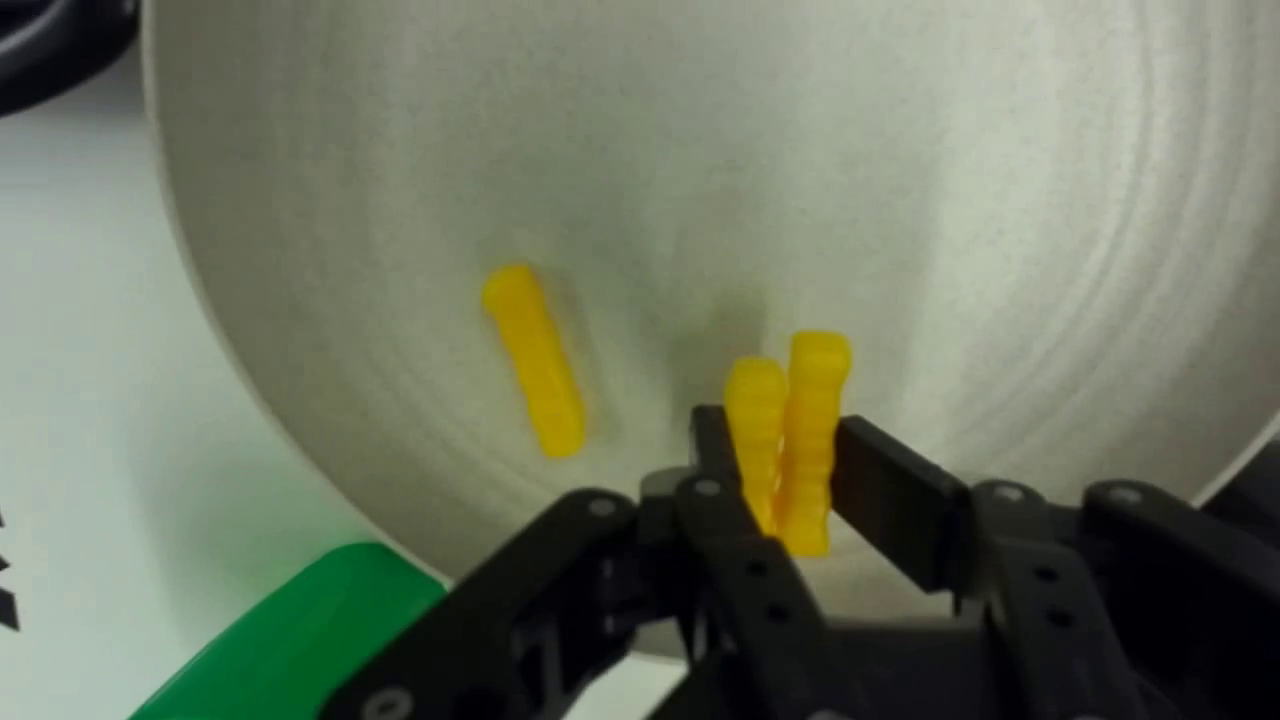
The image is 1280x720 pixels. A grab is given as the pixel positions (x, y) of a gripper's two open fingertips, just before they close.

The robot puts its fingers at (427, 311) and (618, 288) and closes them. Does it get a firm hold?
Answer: Yes

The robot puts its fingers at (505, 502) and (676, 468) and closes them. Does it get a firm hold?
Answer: No

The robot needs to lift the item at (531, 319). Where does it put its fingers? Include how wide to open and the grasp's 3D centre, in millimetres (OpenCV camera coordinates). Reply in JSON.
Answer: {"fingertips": [[482, 373], [604, 342]], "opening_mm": 35, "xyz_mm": [-27, -1, 197]}

